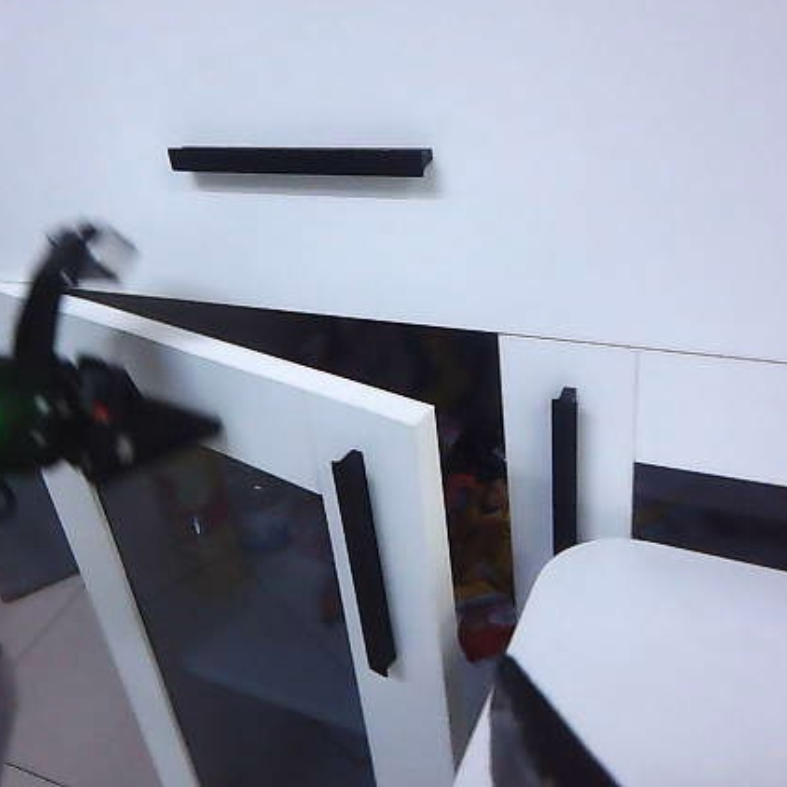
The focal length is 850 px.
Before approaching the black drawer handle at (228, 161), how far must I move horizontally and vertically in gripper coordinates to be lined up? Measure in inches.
Left 2.0 in and down 2.8 in
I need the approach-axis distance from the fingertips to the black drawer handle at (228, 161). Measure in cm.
Approximately 36.4 cm
